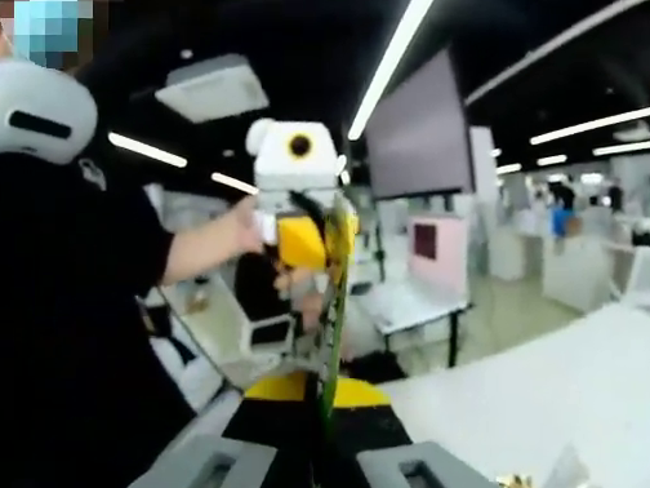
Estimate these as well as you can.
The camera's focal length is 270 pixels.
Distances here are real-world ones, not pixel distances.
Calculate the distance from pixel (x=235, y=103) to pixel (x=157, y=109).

47.7 inches

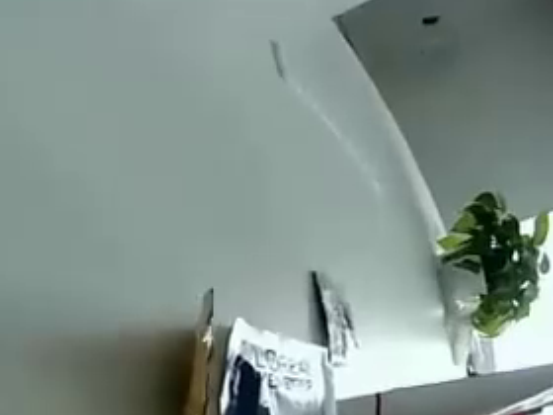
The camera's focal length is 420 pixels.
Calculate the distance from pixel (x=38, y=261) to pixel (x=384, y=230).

19.0 inches

